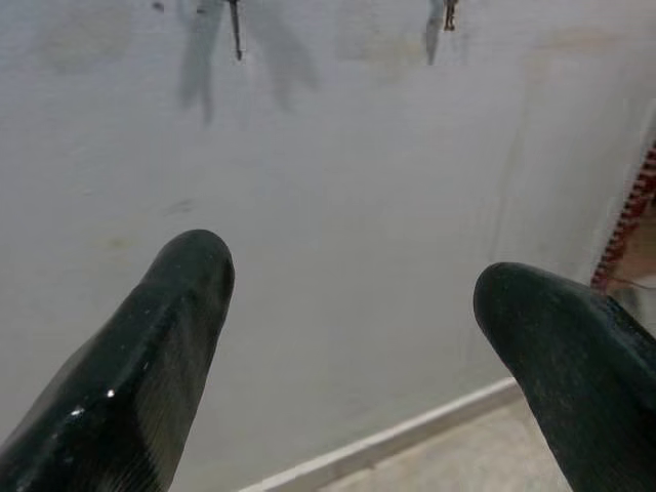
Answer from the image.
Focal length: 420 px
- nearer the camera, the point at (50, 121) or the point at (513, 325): the point at (513, 325)
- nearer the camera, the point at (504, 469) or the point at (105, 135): the point at (105, 135)
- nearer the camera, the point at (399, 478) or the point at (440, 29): the point at (440, 29)
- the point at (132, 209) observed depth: 41.9 centimeters
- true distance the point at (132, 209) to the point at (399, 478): 78.7 centimeters
